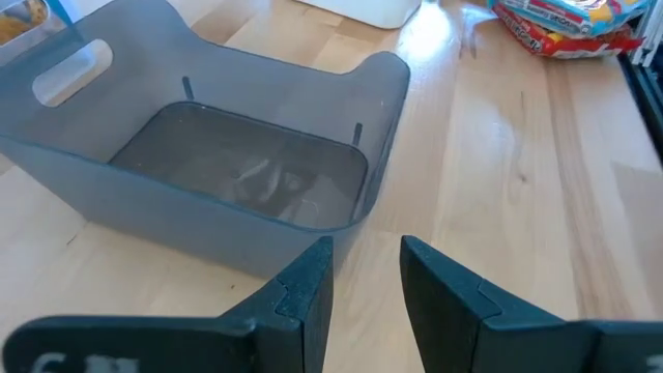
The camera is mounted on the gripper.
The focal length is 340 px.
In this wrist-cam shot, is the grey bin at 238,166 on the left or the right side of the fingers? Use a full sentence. From the hand's current position, the grey bin at 238,166 is to the left.
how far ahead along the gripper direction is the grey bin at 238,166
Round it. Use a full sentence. The remaining forward travel before the fingers are even with the grey bin at 238,166 is 14 cm.
